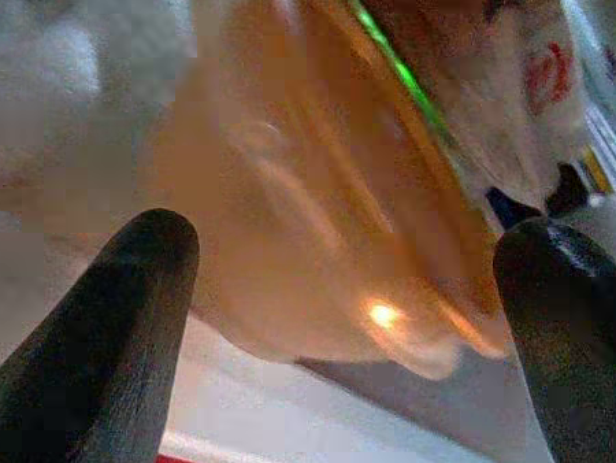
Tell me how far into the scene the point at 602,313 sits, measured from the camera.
71 millimetres

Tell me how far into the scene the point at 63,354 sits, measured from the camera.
63 millimetres

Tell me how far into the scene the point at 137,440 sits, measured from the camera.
70 millimetres

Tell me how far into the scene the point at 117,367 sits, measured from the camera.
64 millimetres

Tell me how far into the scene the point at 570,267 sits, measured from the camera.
79 millimetres

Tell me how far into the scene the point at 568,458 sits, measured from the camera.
78 millimetres

